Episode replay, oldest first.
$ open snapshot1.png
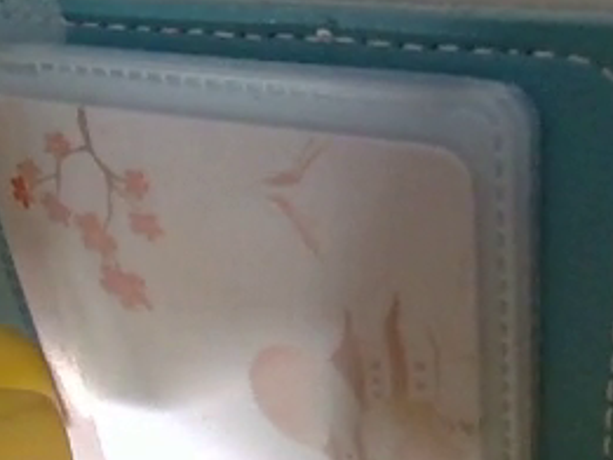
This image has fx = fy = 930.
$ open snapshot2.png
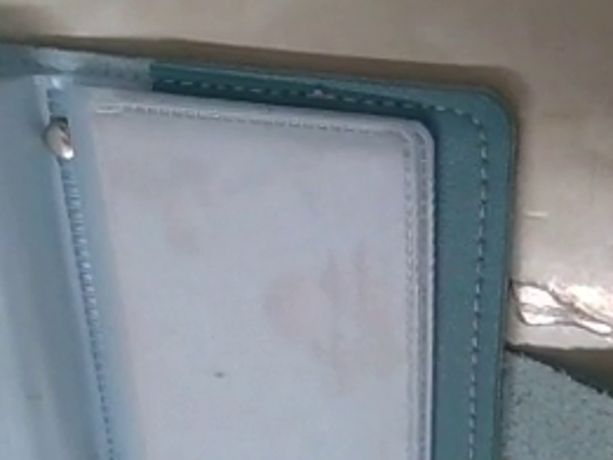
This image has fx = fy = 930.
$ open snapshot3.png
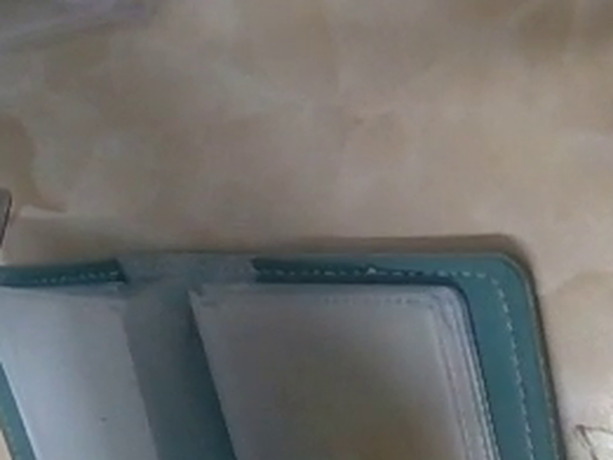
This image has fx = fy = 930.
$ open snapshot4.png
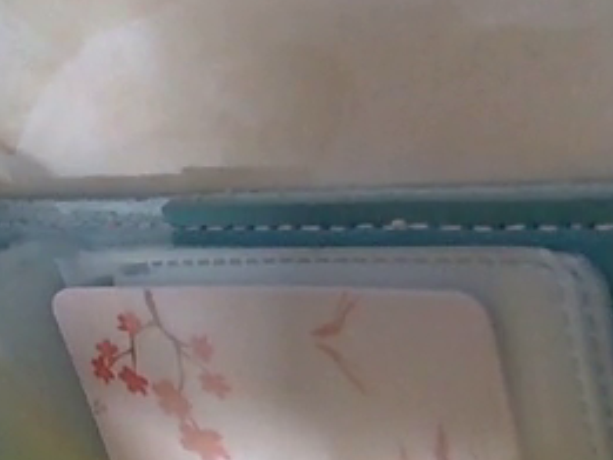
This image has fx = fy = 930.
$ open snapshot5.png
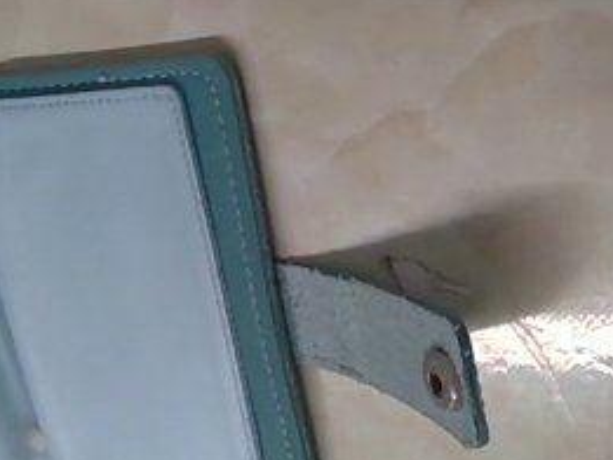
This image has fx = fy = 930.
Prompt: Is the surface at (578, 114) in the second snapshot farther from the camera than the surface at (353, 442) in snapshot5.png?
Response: no

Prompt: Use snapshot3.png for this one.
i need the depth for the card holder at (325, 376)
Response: about 6.7 inches

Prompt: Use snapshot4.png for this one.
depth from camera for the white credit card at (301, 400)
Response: about 3.7 inches

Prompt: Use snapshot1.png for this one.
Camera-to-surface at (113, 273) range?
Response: about 3.8 inches

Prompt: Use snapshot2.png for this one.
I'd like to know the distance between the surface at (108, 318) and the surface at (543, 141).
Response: about 3.2 inches

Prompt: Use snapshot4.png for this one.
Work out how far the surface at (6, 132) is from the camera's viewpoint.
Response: about 4.5 inches

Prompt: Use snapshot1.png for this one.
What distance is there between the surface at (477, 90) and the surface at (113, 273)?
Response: about 1.8 inches

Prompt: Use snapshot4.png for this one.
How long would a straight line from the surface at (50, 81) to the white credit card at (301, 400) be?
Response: about 1.8 inches

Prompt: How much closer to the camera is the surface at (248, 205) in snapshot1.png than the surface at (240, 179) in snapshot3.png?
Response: 3.7 inches

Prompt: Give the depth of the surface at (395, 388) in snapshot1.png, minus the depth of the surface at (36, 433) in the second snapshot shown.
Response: -3.8 inches

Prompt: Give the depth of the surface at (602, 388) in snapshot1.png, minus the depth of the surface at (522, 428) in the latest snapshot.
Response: -3.5 inches

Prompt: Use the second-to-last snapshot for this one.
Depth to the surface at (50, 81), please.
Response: about 4.1 inches

